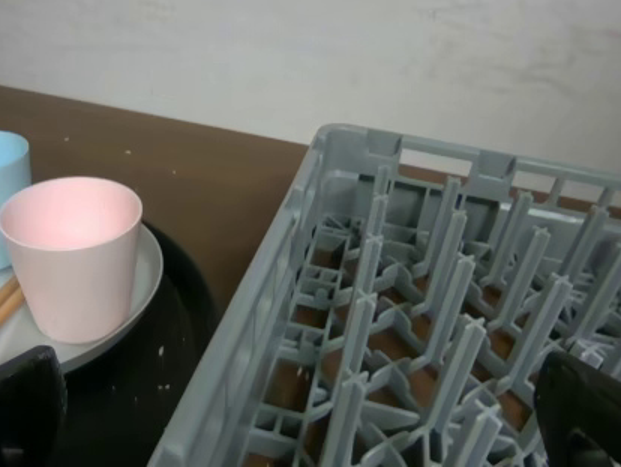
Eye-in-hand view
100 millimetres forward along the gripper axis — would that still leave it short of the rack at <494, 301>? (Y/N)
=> Y.
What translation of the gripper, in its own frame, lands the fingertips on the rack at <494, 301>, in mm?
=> 160 millimetres right, then 167 millimetres down, then 248 millimetres forward.
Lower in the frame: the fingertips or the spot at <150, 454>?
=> The spot at <150, 454>.
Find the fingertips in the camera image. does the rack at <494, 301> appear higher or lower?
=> Higher.
